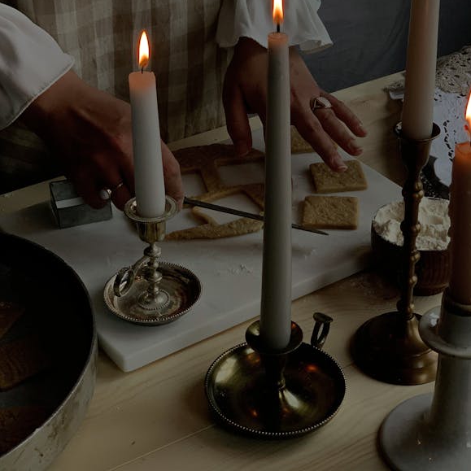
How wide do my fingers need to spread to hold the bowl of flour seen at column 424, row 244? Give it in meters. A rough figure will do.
approximately 0.08 m
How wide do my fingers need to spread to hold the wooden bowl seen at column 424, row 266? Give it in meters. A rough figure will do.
approximately 0.08 m
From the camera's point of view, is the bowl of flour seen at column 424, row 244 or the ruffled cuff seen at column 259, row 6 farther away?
the ruffled cuff
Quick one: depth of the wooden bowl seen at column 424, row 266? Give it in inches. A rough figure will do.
approximately 45 in
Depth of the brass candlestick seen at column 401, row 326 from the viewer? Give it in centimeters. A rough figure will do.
approximately 110 cm
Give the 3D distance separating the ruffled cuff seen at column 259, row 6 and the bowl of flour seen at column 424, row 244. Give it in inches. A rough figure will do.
approximately 17 in
